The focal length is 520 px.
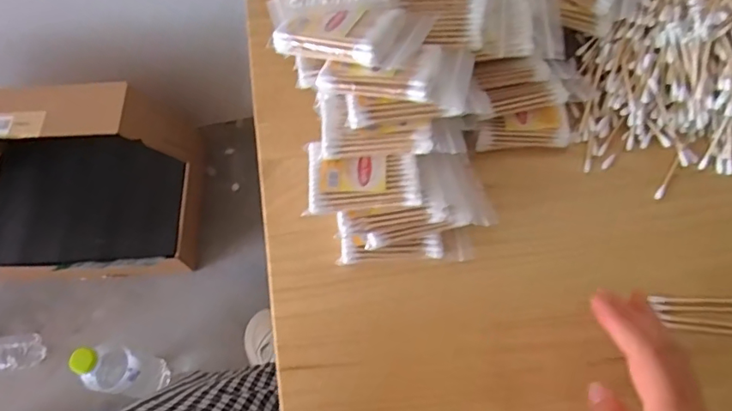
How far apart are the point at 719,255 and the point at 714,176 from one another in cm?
6.6

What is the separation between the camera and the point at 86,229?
0.880 m

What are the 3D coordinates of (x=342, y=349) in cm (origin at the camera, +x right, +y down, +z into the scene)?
(-1.6, 10.0, 35.6)

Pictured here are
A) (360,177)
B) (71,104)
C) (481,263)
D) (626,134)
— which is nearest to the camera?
(360,177)

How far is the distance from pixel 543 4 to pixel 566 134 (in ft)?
0.319

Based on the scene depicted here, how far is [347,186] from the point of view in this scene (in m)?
0.330

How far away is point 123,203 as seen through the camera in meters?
0.907

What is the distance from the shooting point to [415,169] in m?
0.336

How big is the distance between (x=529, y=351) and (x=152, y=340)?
0.729 m

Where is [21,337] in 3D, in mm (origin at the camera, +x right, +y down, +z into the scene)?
(-577, 222, 853)

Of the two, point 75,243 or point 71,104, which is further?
point 75,243

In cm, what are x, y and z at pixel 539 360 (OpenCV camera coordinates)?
(11.5, 10.3, 34.4)

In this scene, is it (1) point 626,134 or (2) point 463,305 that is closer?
(2) point 463,305

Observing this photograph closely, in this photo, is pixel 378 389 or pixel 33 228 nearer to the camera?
pixel 378 389

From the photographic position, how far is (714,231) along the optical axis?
1.266ft

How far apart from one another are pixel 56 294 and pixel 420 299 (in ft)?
2.618

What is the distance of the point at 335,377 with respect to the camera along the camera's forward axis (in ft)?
1.141

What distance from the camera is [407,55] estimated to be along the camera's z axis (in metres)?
0.319

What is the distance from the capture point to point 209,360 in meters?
0.885

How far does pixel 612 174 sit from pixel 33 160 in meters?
0.911

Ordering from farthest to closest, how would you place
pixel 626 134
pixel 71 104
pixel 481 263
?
pixel 71 104, pixel 626 134, pixel 481 263

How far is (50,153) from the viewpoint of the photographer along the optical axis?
0.887 meters

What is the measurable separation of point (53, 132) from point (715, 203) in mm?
724
